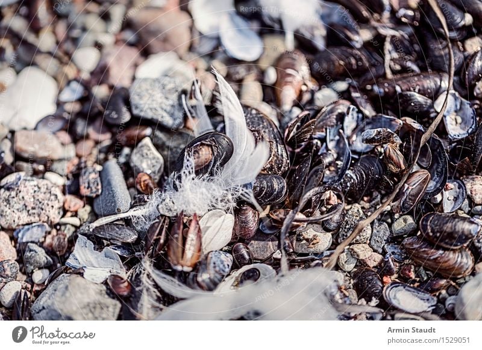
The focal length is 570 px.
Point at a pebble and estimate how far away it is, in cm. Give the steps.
Location: (82, 297)
Opposite edges: (35, 300), (120, 303)
Size in the image = sqrt((120 - 35)^2 + (303 - 300)^2) = 85 px
Actual size: about 4.7 cm
Depth = focal length * actual size / size in the image = 570 * 4.7 / 85 = 31.5 cm
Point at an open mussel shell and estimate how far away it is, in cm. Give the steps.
Location: (439, 258)
Opposite edges: (402, 243), (472, 269)
Size in the image = sqrt((472 - 402)^2 + (269 - 243)^2) = 75 px
Actual size: about 4.0 cm
Depth = focal length * actual size / size in the image = 570 * 4.0 / 75 = 30.4 cm
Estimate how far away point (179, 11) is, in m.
0.349
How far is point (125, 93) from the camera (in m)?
0.344
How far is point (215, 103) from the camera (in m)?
0.337
